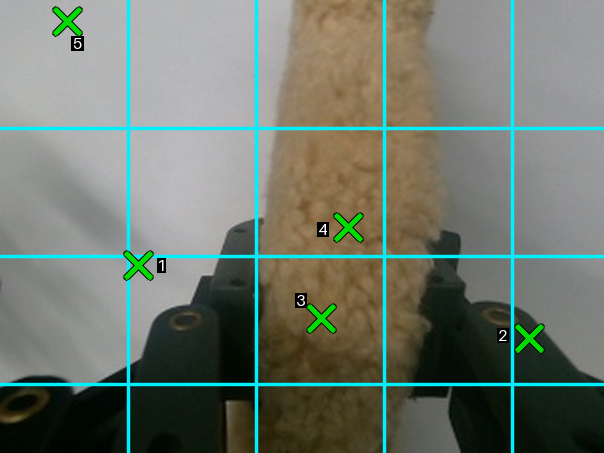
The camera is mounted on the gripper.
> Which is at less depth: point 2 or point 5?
point 2
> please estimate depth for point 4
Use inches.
roughly 3.0 in
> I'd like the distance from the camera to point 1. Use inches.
roughly 8.7 in
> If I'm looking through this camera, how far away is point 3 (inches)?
roughly 2.9 in
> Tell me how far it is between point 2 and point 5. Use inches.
roughly 13.5 in
